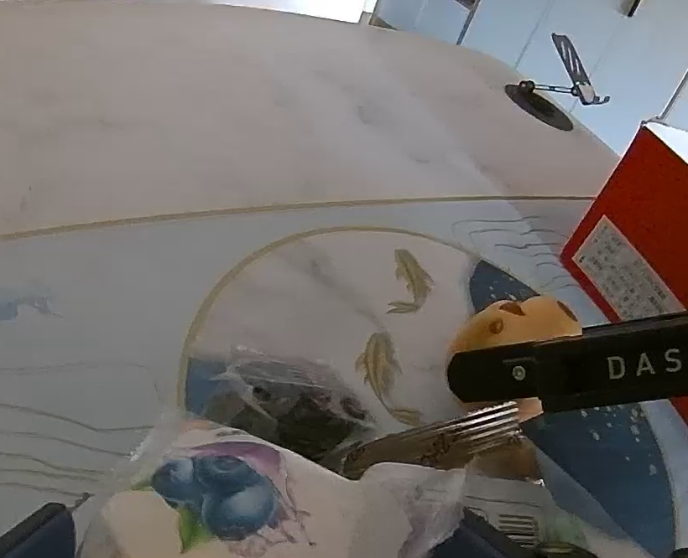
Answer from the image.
counter visible: Yes
